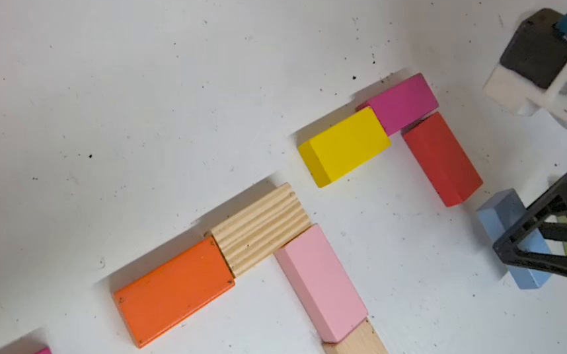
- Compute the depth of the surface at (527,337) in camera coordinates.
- about 346 millimeters
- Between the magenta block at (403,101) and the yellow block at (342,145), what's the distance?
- about 68 millimeters
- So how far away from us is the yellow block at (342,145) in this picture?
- about 300 millimeters
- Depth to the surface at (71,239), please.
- about 218 millimeters
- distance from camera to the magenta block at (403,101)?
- about 338 millimeters
